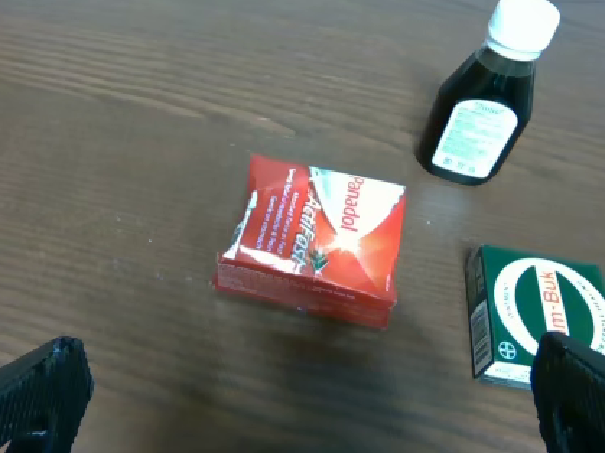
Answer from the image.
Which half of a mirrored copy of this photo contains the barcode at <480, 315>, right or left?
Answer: left
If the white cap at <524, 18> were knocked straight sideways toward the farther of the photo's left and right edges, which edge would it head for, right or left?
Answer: left
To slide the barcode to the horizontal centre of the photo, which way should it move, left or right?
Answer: left
